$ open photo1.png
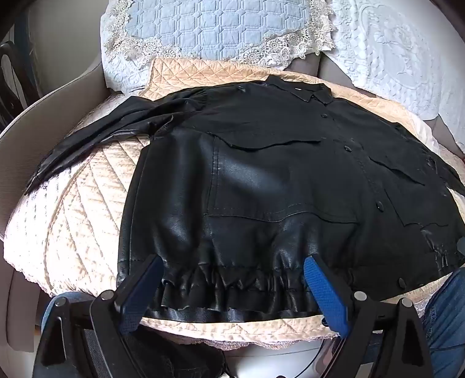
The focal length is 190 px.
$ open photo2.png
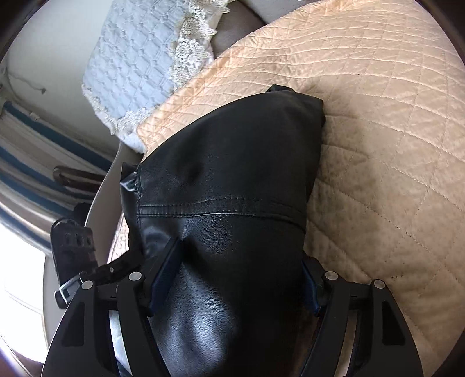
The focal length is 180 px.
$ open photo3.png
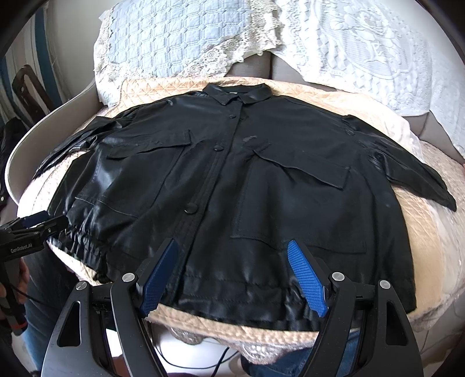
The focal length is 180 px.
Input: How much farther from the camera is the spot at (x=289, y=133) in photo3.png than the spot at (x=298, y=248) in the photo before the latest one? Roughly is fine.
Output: 243 mm
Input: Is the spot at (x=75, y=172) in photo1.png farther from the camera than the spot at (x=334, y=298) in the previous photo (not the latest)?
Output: Yes
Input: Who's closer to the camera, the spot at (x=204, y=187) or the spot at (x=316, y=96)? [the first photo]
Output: The spot at (x=204, y=187)
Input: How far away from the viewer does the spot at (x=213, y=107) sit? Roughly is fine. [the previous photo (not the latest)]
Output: About 300 mm
